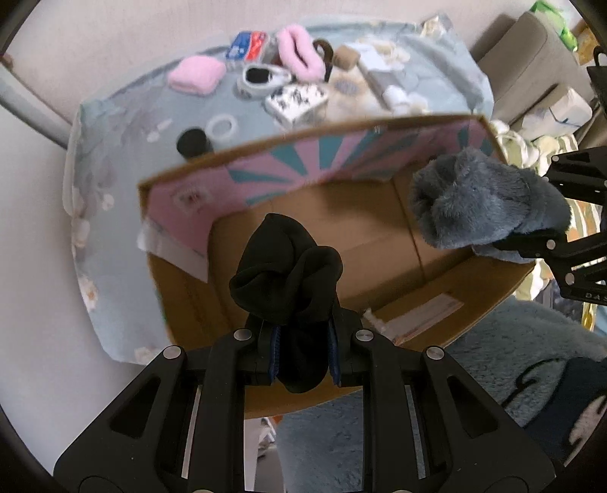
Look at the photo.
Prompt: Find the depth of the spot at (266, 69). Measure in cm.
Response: 21.5

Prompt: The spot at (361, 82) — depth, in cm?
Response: 24.5

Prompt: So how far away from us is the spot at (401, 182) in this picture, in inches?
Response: 9.5

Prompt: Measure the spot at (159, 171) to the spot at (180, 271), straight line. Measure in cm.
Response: 14.3

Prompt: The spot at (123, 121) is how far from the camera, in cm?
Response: 22.4

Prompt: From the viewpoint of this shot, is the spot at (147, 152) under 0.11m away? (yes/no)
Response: no

